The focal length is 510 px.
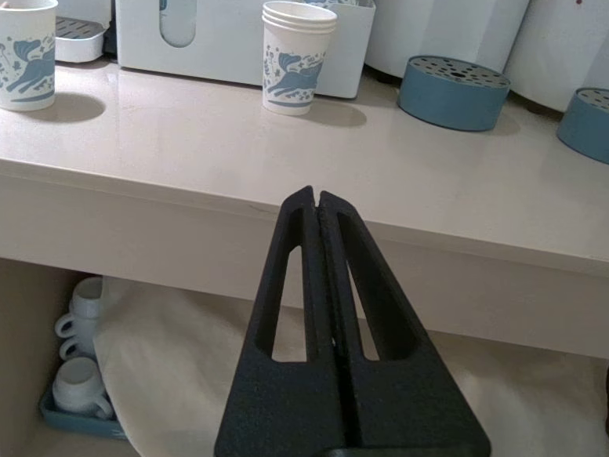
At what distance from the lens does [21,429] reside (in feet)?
2.162

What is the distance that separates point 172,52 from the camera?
56.7 centimetres

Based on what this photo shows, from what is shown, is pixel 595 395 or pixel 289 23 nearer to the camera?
pixel 289 23

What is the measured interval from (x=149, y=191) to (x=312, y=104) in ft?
0.844

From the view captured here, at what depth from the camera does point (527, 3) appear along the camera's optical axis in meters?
0.655

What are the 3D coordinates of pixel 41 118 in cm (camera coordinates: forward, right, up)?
(44.1, -23.3, 9.7)

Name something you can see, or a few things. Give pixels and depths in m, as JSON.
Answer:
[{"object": "paper cups", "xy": [298, 59], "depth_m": 0.503}]

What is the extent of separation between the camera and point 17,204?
1.317 feet

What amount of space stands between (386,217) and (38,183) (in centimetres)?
27.0

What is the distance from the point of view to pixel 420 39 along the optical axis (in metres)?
0.639

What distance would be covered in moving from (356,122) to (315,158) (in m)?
0.114

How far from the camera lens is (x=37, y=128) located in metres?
0.425

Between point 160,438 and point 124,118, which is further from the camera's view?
point 160,438

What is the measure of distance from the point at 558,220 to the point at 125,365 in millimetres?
537

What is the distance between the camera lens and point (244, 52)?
0.565 meters

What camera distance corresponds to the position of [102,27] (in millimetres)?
598

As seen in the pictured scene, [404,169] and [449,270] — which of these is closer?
[449,270]

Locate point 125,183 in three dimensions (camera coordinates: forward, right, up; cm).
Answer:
(38.1, -13.6, 3.4)
